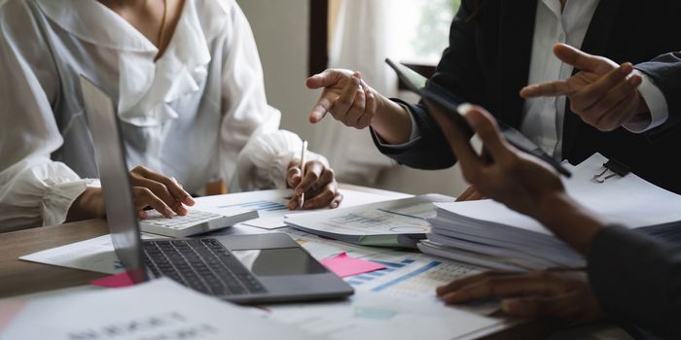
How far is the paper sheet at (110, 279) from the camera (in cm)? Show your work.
Edge pixels: (91, 283), (131, 278)
Actual span ≈ 4.7 cm
Span in the image = √((131 - 91)² + (283 - 278)²) = 40 px
Focal length ≈ 720 px
Distance = focal length × actual span / span in the image = 720 × 4.7 / 40 = 84.6 cm
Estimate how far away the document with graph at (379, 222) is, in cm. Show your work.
Edge pixels: (286, 224), (454, 199)
Actual span ≈ 26.9 cm
Span in the image = √((454 - 286)² + (224 - 199)²) = 170 px
Distance = focal length × actual span / span in the image = 720 × 26.9 / 170 = 113.9 cm
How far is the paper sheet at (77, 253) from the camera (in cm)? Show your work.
Edge pixels: (20, 260), (111, 236)
Actual span ≈ 12.7 cm
Span in the image = √((111 - 20)² + (260 - 236)²) = 94 px
Distance = focal length × actual span / span in the image = 720 × 12.7 / 94 = 97.3 cm
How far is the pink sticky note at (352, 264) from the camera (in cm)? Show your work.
Edge pixels: (319, 261), (385, 267)
Actual span ≈ 8.5 cm
Span in the image = √((385 - 319)² + (267 - 261)²) = 66 px
Distance = focal length × actual span / span in the image = 720 × 8.5 / 66 = 92.7 cm
